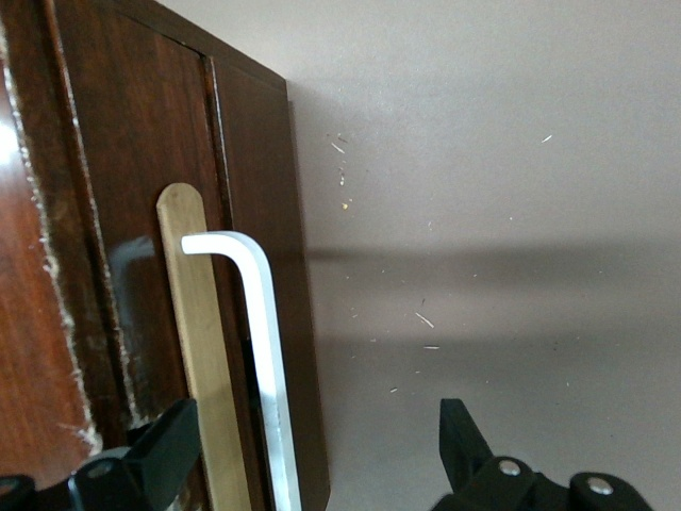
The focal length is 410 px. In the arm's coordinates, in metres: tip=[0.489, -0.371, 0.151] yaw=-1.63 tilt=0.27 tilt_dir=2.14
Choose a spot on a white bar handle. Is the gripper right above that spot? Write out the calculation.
White bar handle: pixel (266, 352)
Where the gripper would land: (375, 292)
Offset right in the image ≈ -0.021 m
Offset up in the image ≈ 0.024 m, after correcting for the viewing angle (in raw pixels, the point is below the landing spot)
Image right, in the arm's axes = (cos(yaw), sin(yaw)) = (cos(-1.63), sin(-1.63)) = (-0.059, -0.998)
Image up, in the arm's axes = (-sin(yaw), cos(yaw)) = (0.998, -0.059)
Move = offset right × image right + offset up × image up = -0.021 × (-0.059, -0.998) + 0.024 × (0.998, -0.059) = (0.025, 0.020) m
Goal = tip + move = (0.489, -0.371) + (0.025, 0.020) = (0.514, -0.351) m
Distance to move = √(0.025² + 0.020²) = 0.032 m
Lined up (within 0.02 m)? 0.032 ≥ 0.02, so no
